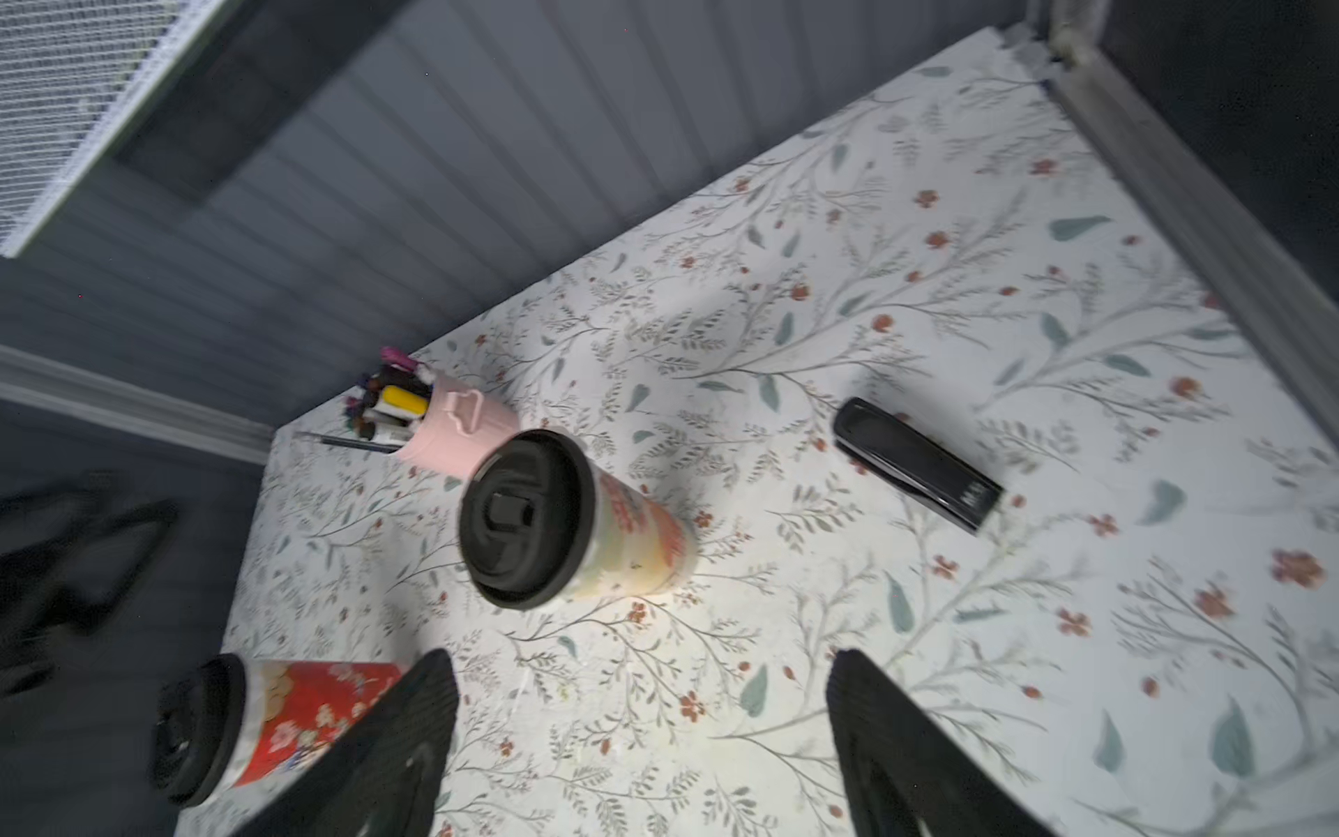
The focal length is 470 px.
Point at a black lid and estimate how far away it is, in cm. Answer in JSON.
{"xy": [527, 507], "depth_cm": 23.7}
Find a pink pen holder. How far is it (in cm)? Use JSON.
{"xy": [467, 425], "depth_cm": 46.8}
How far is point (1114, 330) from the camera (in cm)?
30.0
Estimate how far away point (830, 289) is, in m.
0.411
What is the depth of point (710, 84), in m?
0.423
